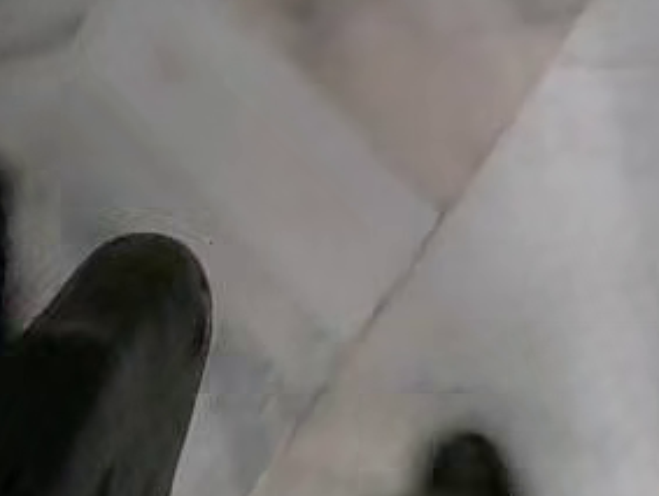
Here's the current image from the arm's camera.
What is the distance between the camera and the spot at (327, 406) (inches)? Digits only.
25.6
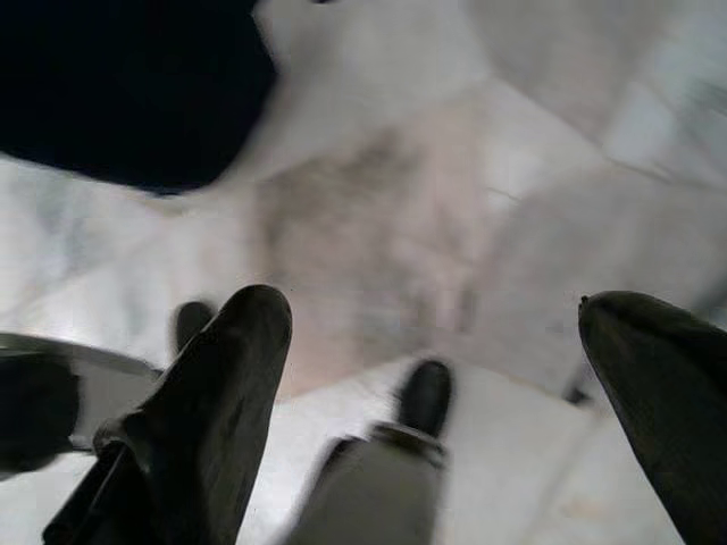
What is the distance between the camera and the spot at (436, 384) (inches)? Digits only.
23.6
